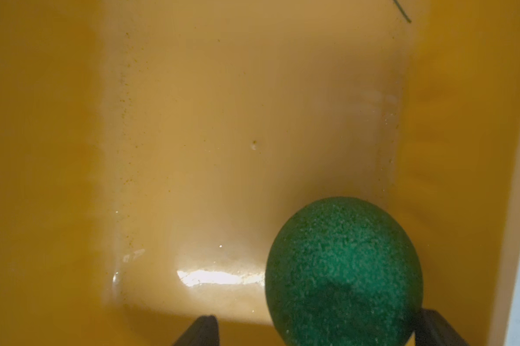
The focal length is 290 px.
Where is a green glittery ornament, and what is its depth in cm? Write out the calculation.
Location: (342, 270)
Opposite edges: (266, 301), (420, 270)
Span in the image = sqrt((420 - 266)^2 + (301 - 270)^2) = 157 px
Real span: about 4.9 cm
Depth = focal length * real span / span in the image = 290 * 4.9 / 157 = 9.1 cm
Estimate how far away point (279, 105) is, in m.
0.136
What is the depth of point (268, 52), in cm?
13.5
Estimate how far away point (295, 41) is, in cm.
13.5
